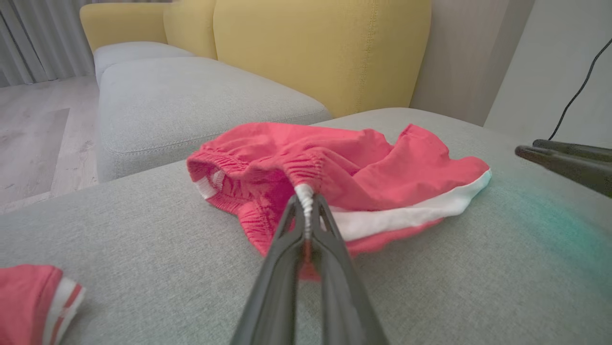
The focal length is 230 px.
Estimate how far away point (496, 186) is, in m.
0.275
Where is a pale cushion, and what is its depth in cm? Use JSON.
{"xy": [175, 99], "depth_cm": 55.2}
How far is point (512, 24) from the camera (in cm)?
63.0
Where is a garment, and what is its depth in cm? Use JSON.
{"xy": [379, 174], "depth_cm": 21.5}
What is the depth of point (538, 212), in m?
0.244
